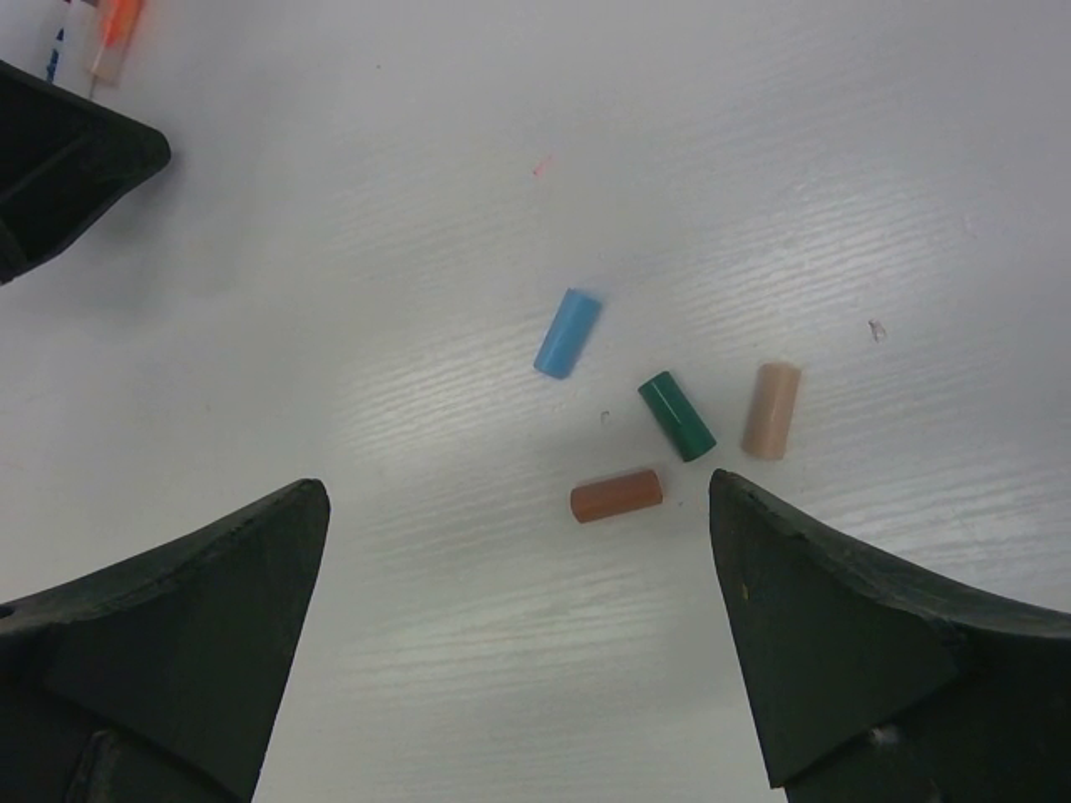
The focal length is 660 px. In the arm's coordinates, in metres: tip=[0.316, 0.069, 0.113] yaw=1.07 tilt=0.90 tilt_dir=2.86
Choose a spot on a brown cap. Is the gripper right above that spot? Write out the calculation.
Brown cap: pixel (778, 377)
Going straight down, the gripper lands at: (589, 459)
Gap right in the picture: about 0.063 m
Gap up in the picture: about 0.027 m
Picture right, in the arm's axes = (cos(yaw), sin(yaw)) = (cos(1.07), sin(1.07)) = (0.480, 0.877)
Picture up, in the arm's axes = (-sin(yaw), cos(yaw)) = (-0.877, 0.480)
Move = gap right * picture right + gap up * picture up = 0.063 * (0.480, 0.877) + 0.027 * (-0.877, 0.480) = (0.007, 0.068) m
New position = tip + move = (0.316, 0.069) + (0.007, 0.068) = (0.323, 0.137) m
Length of the move = sqrt(0.007^2 + 0.068^2) = 0.068 m
Lined up (within 0.02 m)? 0.068 >= 0.02, so no
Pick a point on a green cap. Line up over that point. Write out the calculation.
Green cap: pixel (675, 414)
Going straight down, the gripper lands at: (589, 459)
Gap right in the picture: about 0.030 m
Gap up in the picture: about 0.016 m
Picture right, in the arm's axes = (cos(yaw), sin(yaw)) = (cos(1.07), sin(1.07)) = (0.480, 0.877)
Picture up, in the arm's axes = (-sin(yaw), cos(yaw)) = (-0.877, 0.480)
Move = gap right * picture right + gap up * picture up = 0.030 * (0.480, 0.877) + 0.016 * (-0.877, 0.480) = (0.000, 0.034) m
New position = tip + move = (0.316, 0.069) + (0.000, 0.034) = (0.316, 0.103) m
Length of the move = sqrt(0.000^2 + 0.034^2) = 0.034 m
Already lined up (within 0.02 m)? 0.034 >= 0.02, so no
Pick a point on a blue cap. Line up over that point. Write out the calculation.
Blue cap: pixel (578, 313)
Going straight down, the gripper lands at: (589, 459)
Gap right in the picture: about -0.003 m
Gap up in the picture: about 0.051 m
Picture right, in the arm's axes = (cos(yaw), sin(yaw)) = (cos(1.07), sin(1.07)) = (0.480, 0.877)
Picture up, in the arm's axes = (-sin(yaw), cos(yaw)) = (-0.877, 0.480)
Move = gap right * picture right + gap up * picture up = -0.003 * (0.480, 0.877) + 0.051 * (-0.877, 0.480) = (-0.046, 0.022) m
New position = tip + move = (0.316, 0.069) + (-0.046, 0.022) = (0.270, 0.091) m
Length of the move = sqrt((-0.046)^2 + 0.022^2) = 0.051 m
Already lined up (within 0.02 m)? 0.051 >= 0.02, so no
